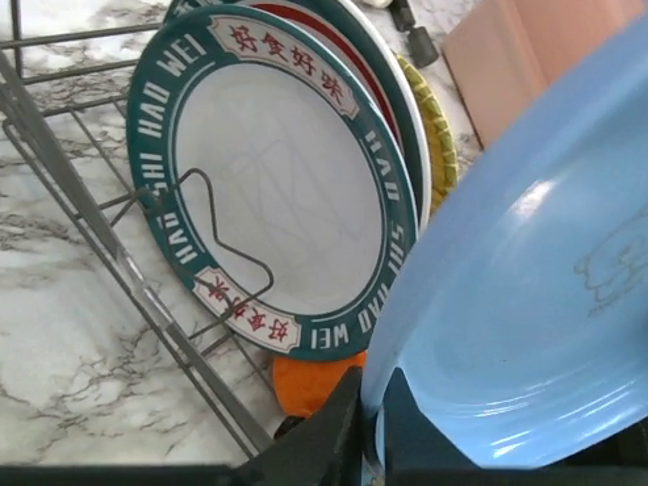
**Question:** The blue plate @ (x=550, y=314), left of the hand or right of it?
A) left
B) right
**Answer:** B)

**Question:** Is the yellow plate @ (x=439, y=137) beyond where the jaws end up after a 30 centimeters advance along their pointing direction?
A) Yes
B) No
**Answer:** B)

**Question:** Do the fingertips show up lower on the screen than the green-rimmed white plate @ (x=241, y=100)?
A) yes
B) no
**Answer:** A)

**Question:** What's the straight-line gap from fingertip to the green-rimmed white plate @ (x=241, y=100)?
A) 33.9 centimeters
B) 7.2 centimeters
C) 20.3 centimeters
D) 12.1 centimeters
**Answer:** C)

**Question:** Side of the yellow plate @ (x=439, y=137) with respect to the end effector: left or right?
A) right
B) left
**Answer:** A)

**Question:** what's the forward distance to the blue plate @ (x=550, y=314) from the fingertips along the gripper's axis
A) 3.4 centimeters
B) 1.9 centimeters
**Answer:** A)

